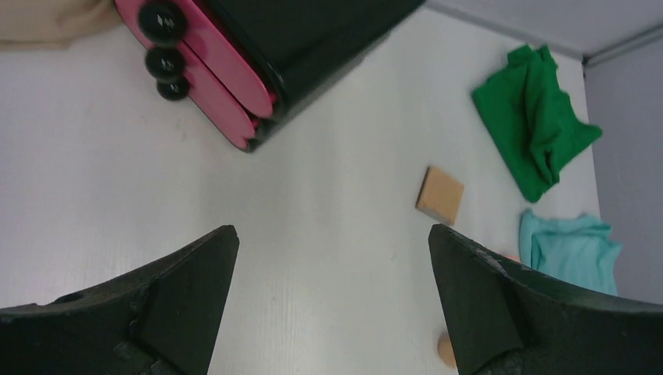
Projected onto the approach axis, the distance from the fingertips to the black knob near (162, 19) comes to 14 centimetres.
Relative to my fingers, the black knob near (162, 19) is on my left.
